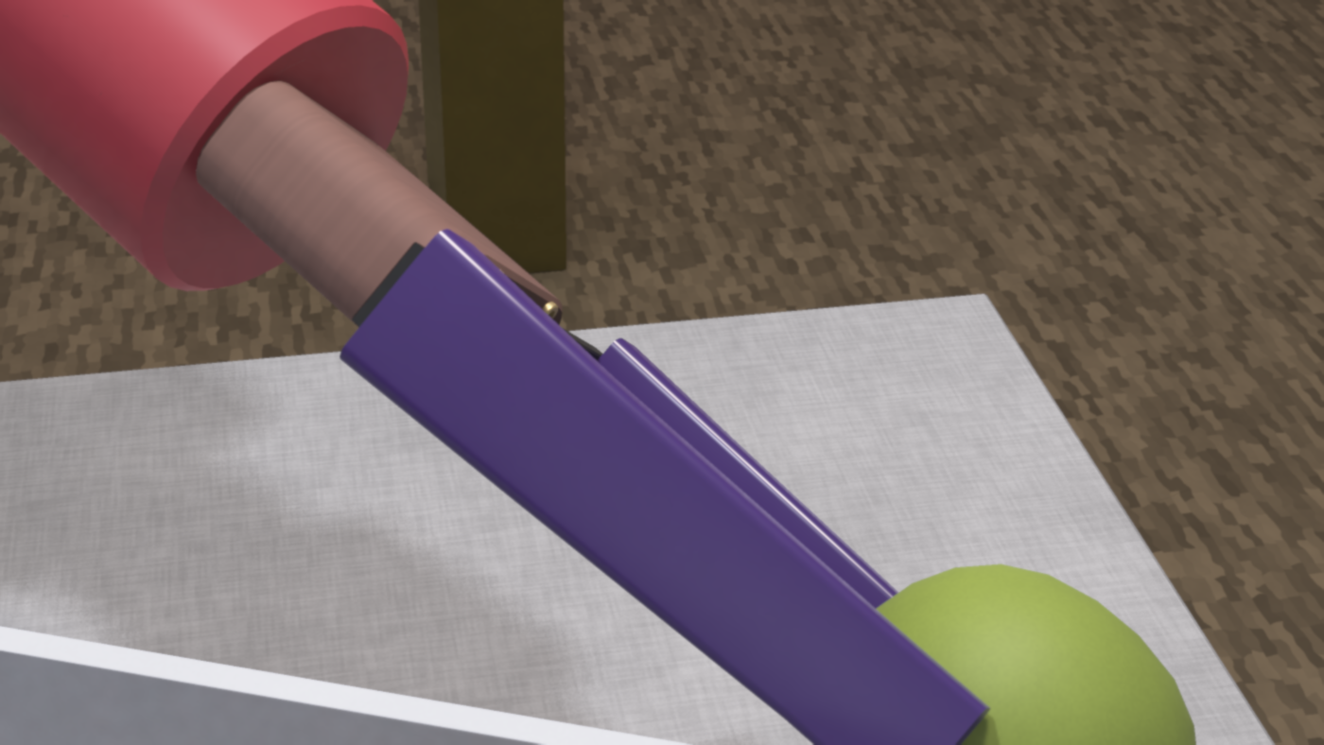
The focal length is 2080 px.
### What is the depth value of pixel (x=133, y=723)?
33.3 cm

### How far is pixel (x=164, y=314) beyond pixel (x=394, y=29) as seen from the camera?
166.0 cm

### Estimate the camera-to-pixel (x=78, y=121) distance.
41.0 cm

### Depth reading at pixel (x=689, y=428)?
44.7 cm

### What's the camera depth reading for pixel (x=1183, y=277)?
218.7 cm

